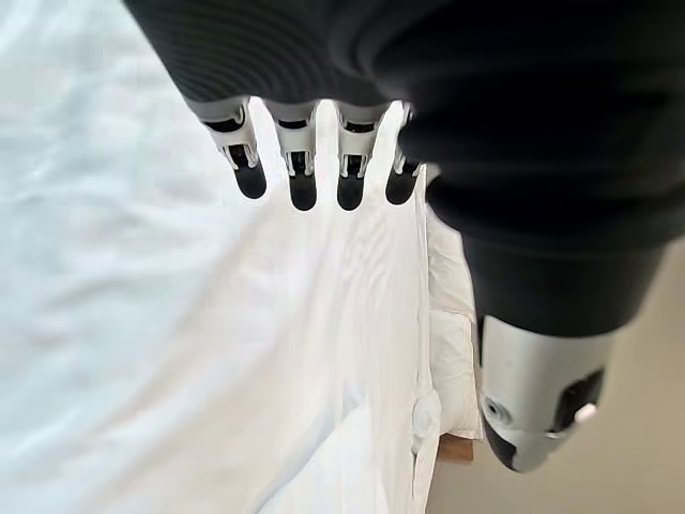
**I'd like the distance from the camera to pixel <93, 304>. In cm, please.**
18.2 centimetres

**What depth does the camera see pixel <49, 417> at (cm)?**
17.0 centimetres

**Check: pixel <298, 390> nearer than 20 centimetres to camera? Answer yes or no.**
no

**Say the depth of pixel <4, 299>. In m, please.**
0.181 metres

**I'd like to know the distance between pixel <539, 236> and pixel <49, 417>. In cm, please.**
23.1 centimetres

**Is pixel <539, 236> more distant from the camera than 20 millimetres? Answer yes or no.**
yes

